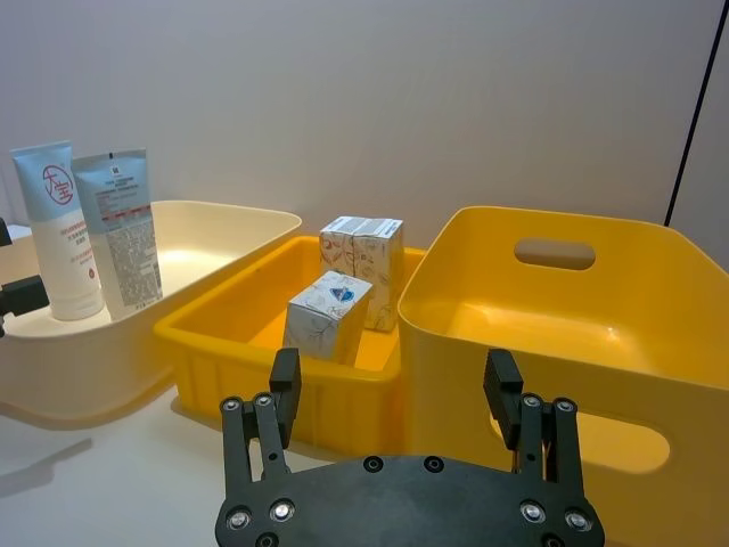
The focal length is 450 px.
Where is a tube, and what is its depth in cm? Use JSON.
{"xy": [49, 188], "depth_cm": 41.8}
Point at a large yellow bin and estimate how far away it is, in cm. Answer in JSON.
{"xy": [623, 335], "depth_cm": 45.4}
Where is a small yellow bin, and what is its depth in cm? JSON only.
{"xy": [229, 367], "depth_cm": 29.9}
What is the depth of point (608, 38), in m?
0.401
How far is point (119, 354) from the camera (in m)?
0.315
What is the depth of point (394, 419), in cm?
28.9
